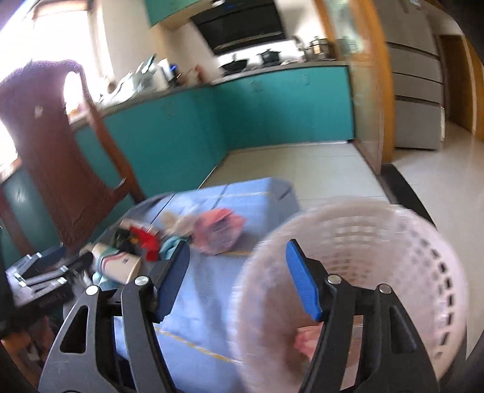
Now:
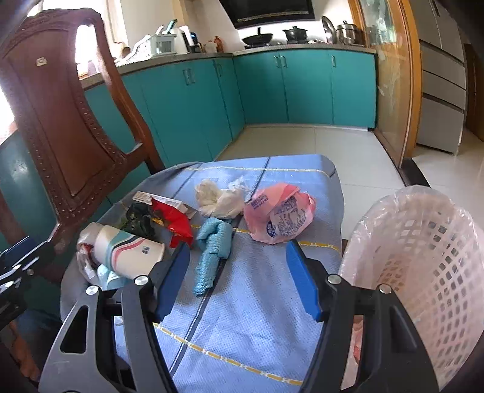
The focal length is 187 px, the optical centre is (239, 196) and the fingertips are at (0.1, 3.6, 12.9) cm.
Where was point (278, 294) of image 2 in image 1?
[212, 291]
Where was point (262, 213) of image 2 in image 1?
[204, 232]
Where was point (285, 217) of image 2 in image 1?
[220, 233]
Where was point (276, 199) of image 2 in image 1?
[211, 222]
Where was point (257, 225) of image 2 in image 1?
[202, 241]
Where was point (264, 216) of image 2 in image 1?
[205, 234]
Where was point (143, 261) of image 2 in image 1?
[123, 269]
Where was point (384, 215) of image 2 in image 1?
[298, 225]
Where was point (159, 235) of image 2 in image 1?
[137, 250]
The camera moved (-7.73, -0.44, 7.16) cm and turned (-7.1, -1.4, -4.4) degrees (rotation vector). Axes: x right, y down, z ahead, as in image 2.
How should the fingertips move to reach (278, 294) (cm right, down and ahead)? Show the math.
Match in image 1: (212, 291)
Lens distortion: too large to triangulate
Depth ≈ 16.6 cm
Right of the camera ≈ 3.9 cm
Down from the camera ≈ 9.9 cm
Offset = (right, down, depth) - fingertips = (3.9, 9.9, 16.6) - (0.1, 3.6, 12.9) = (3.8, 6.3, 3.7) cm
Would the fingertips close on that exact spot? no
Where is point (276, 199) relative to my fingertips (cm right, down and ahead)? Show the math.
Match in image 1: (211, 222)
Lens distortion: small
With the camera's turn undone = (211, 222) rotated by (7.1, 1.4, 4.4) degrees = (215, 197)
Disparity in x = 215 - 276 = -61 px
Pixels from centre = 215 - 239 = -24 px
Depth = (focal length × move right - pixels from centre × move ahead) / disparity = (187 × (-7.73) - (-24) × 7.16) / (-61) = (-1445.51 - (-171.84)) / (-61) = -1273.67 / (-61) = 20.9 cm
Right of the camera = (x - centre x) × depth / focal length = (276 - 239) × 20.9 / 187 = 4.1 cm
Down from the camera = (y - centre y) × depth / focal length = (199 - 196) × 20.9 / 187 = 0.3 cm
Offset = (right, down, depth) - fingertips = (4.1, 0.3, 20.9) - (0.1, 3.6, 12.9) = (4.0, -3.3, 8.0) cm
Would the fingertips close on that exact spot? no
